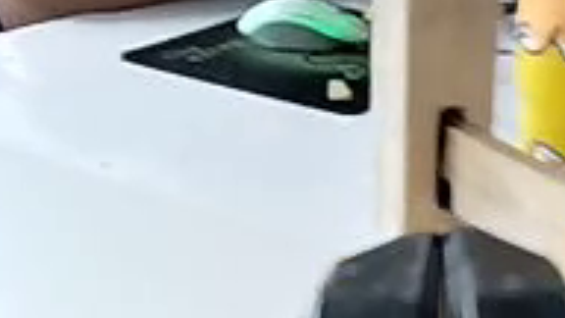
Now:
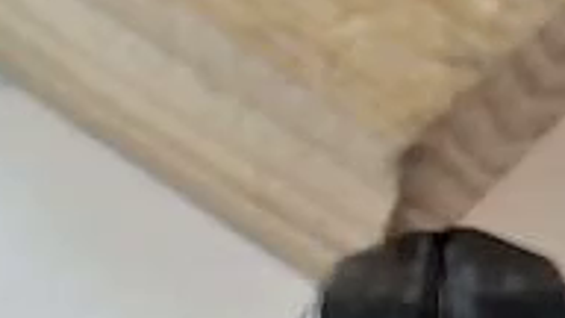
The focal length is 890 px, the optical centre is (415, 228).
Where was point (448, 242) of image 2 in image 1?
on the gripper
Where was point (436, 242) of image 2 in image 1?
on the gripper
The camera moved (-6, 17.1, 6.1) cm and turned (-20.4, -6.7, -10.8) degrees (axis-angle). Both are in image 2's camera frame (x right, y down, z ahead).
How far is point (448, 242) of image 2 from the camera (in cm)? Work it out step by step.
Match in image 1: it moves with the camera, so can't triangulate
Depth by eye ≈ 8.2 cm
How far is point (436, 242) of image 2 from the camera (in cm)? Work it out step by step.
Match in image 1: it moves with the camera, so can't triangulate
Depth by eye ≈ 8.2 cm
